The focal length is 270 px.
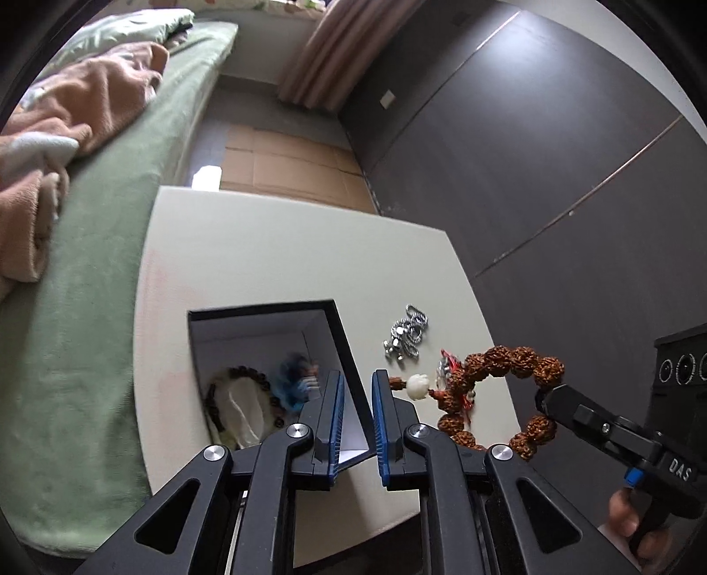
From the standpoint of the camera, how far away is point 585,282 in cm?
49.3

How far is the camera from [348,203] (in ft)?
3.588

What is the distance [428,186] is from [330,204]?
1.288 ft

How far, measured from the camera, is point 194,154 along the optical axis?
2.614 ft

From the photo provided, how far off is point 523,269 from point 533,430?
2.196 feet

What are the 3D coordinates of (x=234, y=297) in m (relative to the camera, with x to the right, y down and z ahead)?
(-0.104, -0.009, 0.218)

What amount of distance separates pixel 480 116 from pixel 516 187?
313mm

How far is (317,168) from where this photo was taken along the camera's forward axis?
1115 mm

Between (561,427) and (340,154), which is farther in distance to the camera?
(340,154)

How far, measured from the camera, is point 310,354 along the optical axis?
227mm

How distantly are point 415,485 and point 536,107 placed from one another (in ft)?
3.155

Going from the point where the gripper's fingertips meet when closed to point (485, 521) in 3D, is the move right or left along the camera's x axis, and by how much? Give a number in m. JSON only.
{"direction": "right", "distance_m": 0.036}

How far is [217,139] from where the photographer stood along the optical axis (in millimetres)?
888

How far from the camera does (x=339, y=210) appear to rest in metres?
0.339

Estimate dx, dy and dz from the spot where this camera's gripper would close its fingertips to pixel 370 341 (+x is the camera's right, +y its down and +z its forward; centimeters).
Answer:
(1.6, 0.0, 14.3)

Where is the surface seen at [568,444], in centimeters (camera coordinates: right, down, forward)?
(57.0, 36.7, 49.0)

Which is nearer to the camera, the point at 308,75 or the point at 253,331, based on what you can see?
the point at 253,331

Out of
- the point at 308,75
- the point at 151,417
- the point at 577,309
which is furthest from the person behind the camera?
the point at 308,75

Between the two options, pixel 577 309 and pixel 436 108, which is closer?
pixel 577 309

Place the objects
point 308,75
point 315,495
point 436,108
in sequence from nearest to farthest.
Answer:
point 315,495 → point 436,108 → point 308,75

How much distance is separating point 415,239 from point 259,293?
255mm

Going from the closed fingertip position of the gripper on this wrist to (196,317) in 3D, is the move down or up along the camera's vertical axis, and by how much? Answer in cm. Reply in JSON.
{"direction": "up", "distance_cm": 2.9}

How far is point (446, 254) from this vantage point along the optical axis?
0.422m

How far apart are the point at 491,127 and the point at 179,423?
1.026 m

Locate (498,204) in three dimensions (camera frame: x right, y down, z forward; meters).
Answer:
(0.429, -0.310, 0.697)

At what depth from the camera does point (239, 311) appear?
0.161 meters

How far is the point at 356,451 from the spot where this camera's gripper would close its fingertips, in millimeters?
82
